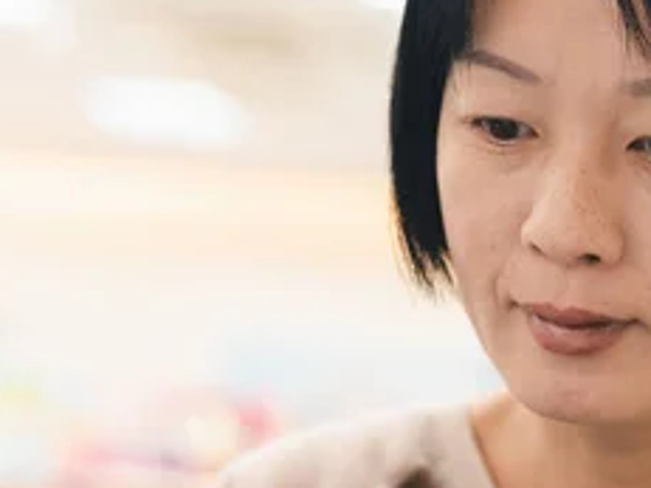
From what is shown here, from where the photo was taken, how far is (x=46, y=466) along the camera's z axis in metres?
4.44

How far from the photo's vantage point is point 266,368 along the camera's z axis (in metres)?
7.76

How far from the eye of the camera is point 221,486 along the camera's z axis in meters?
0.91

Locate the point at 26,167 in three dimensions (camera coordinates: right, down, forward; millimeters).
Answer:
(-1309, -335, 8900)

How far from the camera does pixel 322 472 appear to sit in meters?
0.89

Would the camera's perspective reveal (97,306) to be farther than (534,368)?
Yes

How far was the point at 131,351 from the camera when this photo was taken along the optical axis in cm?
856

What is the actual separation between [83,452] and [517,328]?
11.6 feet

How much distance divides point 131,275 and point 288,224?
2.37 feet

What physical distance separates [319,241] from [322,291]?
0.23m

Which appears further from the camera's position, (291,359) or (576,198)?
(291,359)

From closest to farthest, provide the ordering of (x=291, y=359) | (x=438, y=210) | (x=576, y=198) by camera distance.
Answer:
(x=576, y=198)
(x=438, y=210)
(x=291, y=359)

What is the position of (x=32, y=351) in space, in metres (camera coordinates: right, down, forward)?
(-1.24, 0.45, 8.63)

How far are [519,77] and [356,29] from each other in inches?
197

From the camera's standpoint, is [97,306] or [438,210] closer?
[438,210]

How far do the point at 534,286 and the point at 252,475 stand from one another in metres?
0.22

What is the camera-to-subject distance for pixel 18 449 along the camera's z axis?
15.3 ft

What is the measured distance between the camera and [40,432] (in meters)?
4.90

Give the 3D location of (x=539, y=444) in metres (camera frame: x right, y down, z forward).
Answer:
(0.09, 0.09, 0.87)

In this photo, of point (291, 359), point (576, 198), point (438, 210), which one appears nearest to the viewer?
point (576, 198)

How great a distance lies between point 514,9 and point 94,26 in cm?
545

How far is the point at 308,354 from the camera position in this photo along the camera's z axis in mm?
8062

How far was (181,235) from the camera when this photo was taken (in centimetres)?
875
